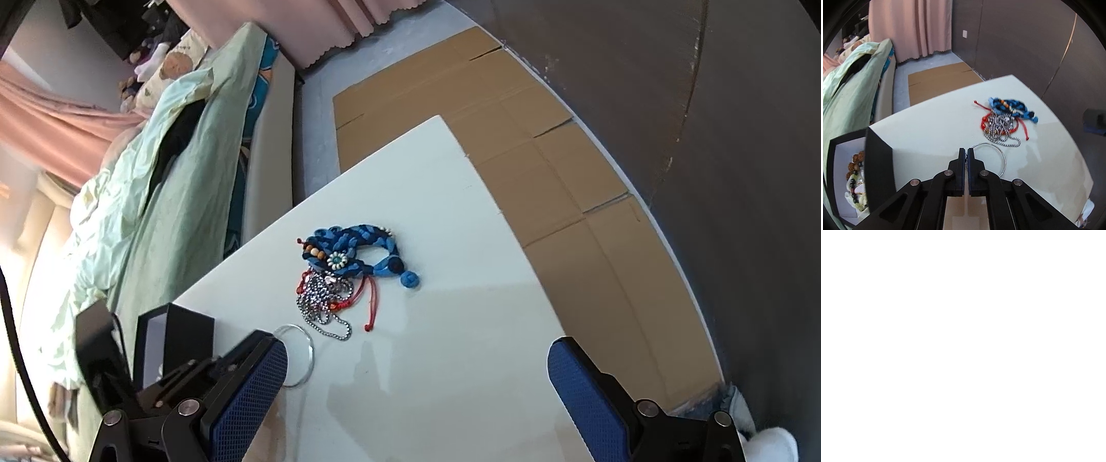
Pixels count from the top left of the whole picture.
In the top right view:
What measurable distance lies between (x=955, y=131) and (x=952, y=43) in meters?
1.592

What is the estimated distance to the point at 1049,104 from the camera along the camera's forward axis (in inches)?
17.99

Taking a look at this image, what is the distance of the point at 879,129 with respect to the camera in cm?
14.3

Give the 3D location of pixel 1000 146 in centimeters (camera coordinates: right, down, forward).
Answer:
(4.9, 3.2, 14.2)

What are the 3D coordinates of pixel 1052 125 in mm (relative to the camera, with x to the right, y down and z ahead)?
(170, 5, 163)

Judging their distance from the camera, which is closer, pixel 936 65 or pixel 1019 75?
pixel 1019 75

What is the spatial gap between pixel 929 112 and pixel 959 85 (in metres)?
0.800

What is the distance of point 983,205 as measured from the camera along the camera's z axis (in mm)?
99

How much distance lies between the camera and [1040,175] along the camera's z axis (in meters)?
0.116

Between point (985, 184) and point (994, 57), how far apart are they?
87.5 cm

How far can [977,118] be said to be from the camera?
0.542 feet

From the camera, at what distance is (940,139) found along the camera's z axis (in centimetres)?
14.3

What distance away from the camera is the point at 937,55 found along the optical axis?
129.3 centimetres

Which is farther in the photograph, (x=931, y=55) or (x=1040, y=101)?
(x=931, y=55)

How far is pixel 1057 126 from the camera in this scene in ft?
0.532

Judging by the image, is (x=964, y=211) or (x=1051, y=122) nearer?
(x=964, y=211)

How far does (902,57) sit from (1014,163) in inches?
62.10
